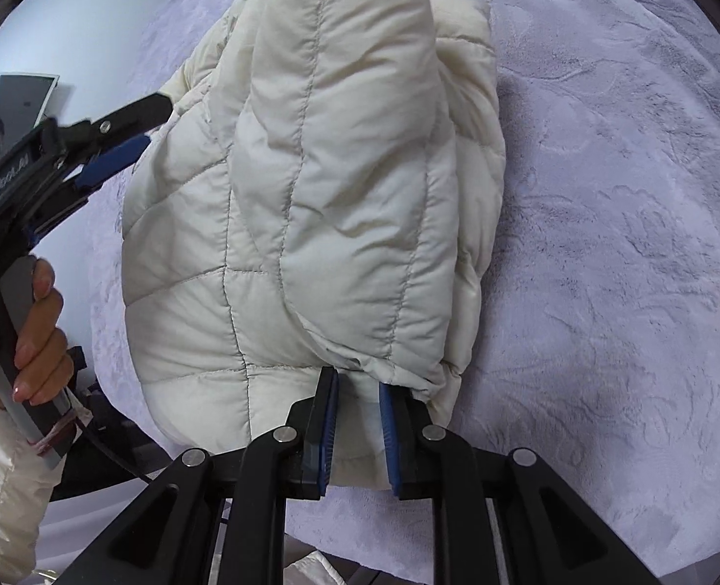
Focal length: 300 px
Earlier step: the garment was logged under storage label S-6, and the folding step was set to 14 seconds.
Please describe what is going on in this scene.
A puffy garment lies folded on a soft, plush surface, with a gripper's two jaws at its lower end. At the left, a person's hand holds another black gripper near the garment.
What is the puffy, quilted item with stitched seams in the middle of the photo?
A folded padded jacket
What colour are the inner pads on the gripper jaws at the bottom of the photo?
Dark blue
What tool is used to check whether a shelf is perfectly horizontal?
A spirit level
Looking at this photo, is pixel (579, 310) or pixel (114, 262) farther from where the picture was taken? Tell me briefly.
Looks like pixel (114, 262).
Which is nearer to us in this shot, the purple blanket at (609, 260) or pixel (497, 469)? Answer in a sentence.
That would be pixel (497, 469).
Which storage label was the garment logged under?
The garment was logged under storage label S-6.
